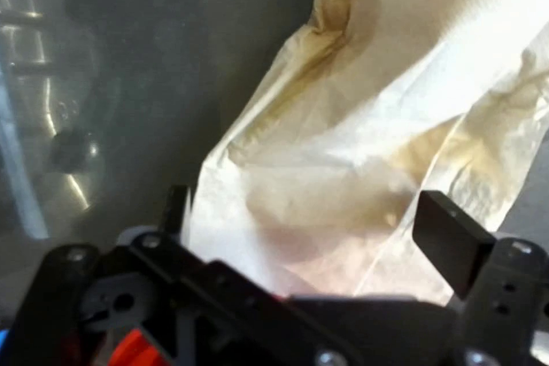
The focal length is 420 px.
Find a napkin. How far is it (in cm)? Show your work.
Location: (347, 142)
Opposite edges: (277, 54), (517, 195)
Apparent size = √((517 - 277)² + (195 - 54)²) = 278 px
Actual size ≈ 10.6 cm
Distance = focal length × actual size / apparent size = 420 × 10.6 / 278 = 16.0 cm
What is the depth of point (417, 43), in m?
0.14
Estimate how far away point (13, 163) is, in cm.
24.1
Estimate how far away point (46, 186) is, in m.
0.24
